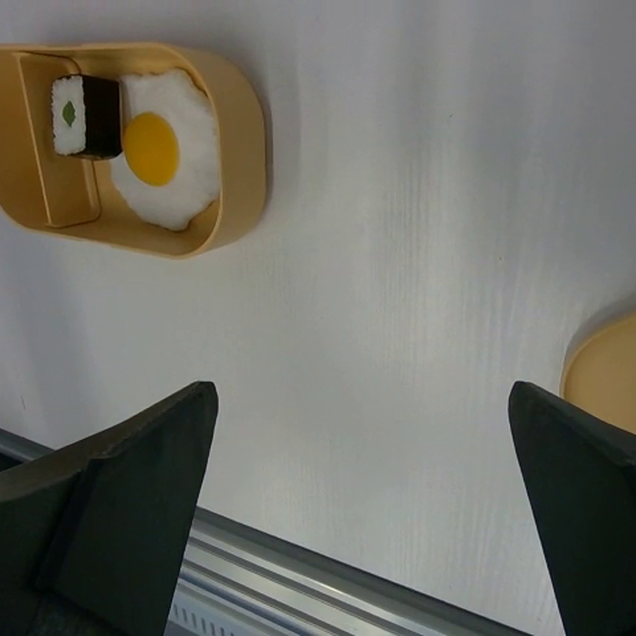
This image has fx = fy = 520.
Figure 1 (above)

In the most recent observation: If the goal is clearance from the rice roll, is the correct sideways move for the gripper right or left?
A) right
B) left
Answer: A) right
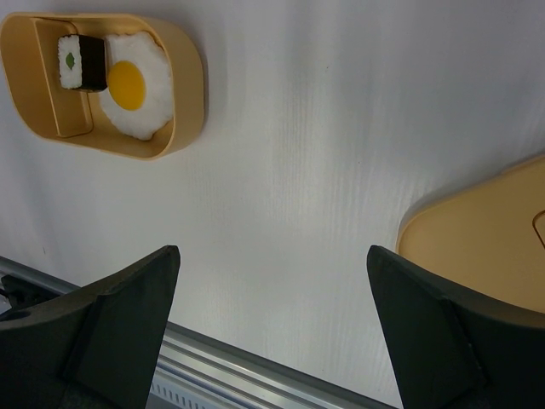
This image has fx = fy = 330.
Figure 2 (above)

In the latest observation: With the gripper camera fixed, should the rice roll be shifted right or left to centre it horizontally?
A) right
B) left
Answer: A) right
